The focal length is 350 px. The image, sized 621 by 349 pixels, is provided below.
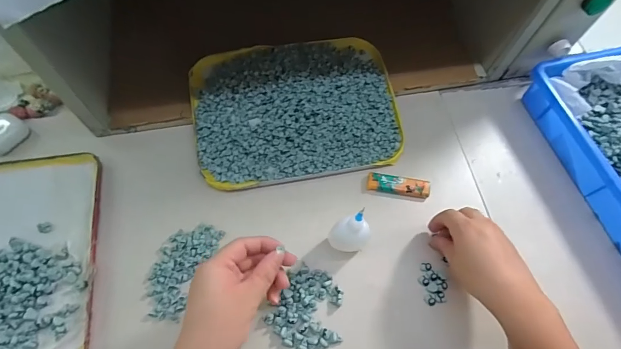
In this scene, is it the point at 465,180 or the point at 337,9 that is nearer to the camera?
the point at 465,180

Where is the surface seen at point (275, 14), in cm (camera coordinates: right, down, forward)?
(-5.7, -26.2, 57.1)

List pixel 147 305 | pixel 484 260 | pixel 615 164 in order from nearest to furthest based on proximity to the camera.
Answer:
pixel 484 260 → pixel 147 305 → pixel 615 164

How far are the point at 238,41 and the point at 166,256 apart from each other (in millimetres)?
354

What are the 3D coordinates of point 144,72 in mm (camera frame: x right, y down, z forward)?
(-237, -146, 500)

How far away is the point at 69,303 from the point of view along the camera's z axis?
1.229ft

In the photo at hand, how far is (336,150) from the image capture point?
0.464 m

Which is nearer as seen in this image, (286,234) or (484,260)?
(484,260)

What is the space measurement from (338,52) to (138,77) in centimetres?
29.0

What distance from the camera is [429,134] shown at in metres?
0.501

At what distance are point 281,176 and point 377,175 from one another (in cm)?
12.5

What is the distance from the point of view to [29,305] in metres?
0.372

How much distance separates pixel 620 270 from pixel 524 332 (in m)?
0.221

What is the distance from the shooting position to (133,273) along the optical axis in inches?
15.54

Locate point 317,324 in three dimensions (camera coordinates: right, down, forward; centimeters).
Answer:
(0.7, 16.1, 37.6)

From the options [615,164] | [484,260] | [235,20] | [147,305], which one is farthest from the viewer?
[235,20]

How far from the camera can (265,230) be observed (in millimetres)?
429

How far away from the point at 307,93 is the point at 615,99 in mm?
454

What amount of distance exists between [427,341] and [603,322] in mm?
212

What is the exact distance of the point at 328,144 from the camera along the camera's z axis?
462 mm

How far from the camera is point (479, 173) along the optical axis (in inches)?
18.62

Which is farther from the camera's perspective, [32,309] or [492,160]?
[492,160]

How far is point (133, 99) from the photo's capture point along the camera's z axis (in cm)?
50.0
